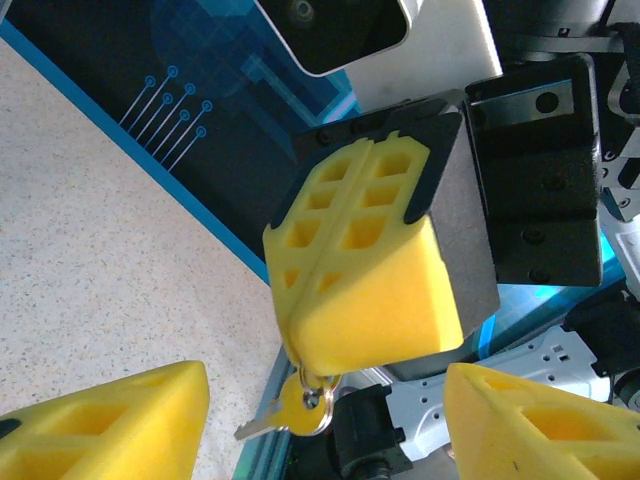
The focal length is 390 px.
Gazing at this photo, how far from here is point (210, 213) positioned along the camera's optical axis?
0.688 m

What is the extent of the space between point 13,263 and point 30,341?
84mm

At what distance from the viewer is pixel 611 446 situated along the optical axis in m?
0.057

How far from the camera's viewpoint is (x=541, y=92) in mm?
112

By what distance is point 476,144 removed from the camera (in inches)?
4.92

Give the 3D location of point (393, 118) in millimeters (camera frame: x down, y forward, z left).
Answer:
(-37, 118, -22)

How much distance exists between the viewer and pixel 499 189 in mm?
123

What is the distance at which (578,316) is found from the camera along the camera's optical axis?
379 mm

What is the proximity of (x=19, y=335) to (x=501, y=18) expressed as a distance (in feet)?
1.360

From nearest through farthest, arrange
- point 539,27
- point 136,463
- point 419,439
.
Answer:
point 136,463 → point 539,27 → point 419,439

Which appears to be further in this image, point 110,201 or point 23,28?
point 23,28

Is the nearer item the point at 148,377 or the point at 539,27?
the point at 148,377

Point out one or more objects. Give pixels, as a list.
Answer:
- key [270, 422]
- small silver ring [318, 398]

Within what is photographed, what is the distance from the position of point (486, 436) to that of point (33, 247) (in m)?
0.457

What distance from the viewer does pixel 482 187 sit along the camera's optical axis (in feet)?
0.405

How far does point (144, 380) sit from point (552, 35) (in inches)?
7.54

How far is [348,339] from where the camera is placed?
8.3 cm

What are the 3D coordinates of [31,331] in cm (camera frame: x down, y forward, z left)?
(8.2, 34.2, 25.6)
